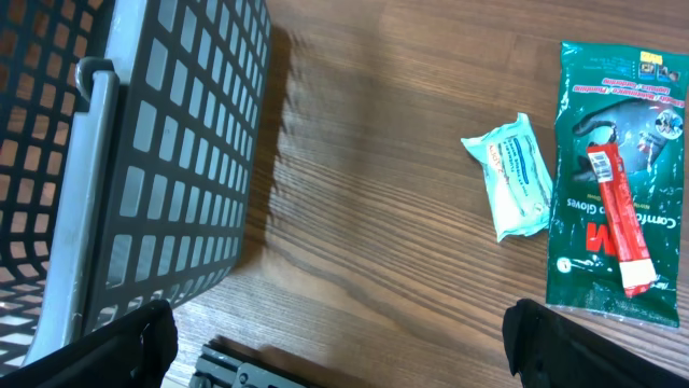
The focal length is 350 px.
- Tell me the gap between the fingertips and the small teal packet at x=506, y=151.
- ~325 millimeters
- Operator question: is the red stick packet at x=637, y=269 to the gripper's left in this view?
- no
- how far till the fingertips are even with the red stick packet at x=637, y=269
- ~206 millimeters
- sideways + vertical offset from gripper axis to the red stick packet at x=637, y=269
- right 291 millimeters, then down 146 millimeters
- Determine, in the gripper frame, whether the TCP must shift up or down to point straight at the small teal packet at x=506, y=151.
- down
